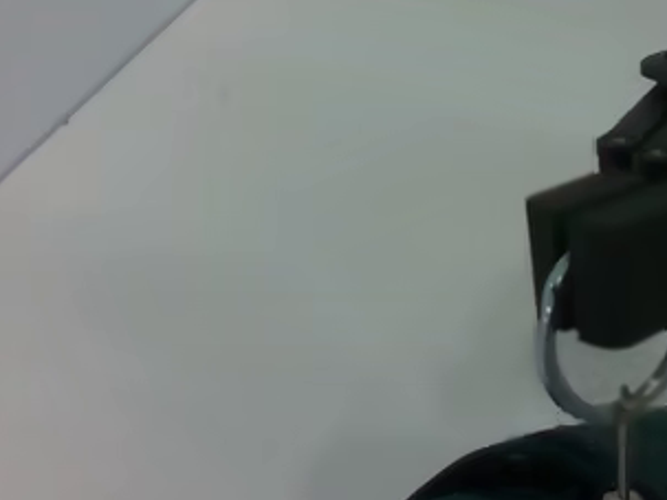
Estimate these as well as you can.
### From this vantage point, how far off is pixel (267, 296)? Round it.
It's roughly 20 inches from the lens.

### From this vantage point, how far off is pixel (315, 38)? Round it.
It's roughly 24 inches from the lens.

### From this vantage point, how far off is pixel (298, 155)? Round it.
It's roughly 22 inches from the lens.

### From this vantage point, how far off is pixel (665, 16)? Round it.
It's roughly 24 inches from the lens.

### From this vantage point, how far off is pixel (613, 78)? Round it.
It's roughly 23 inches from the lens.

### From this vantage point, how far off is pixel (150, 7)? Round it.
It's roughly 23 inches from the lens.

